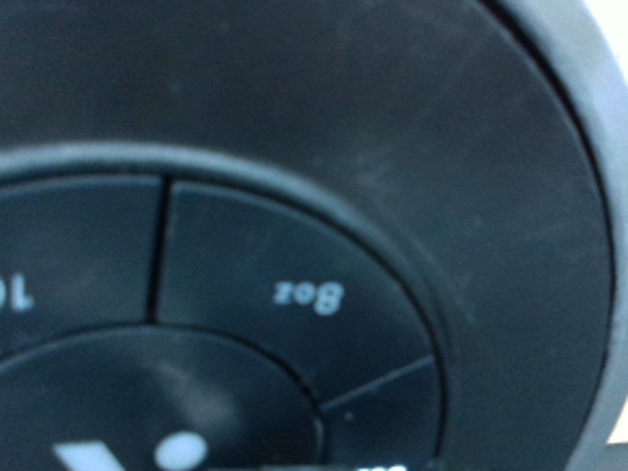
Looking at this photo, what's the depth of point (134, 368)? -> Its depth is about 5.6 centimetres.
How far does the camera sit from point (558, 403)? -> Roughly 7.6 centimetres.
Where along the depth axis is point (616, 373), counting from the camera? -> About 7.8 centimetres.
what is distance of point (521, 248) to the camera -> Roughly 6.3 centimetres from the viewpoint.
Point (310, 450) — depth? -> Point (310, 450) sits about 6.7 centimetres away.
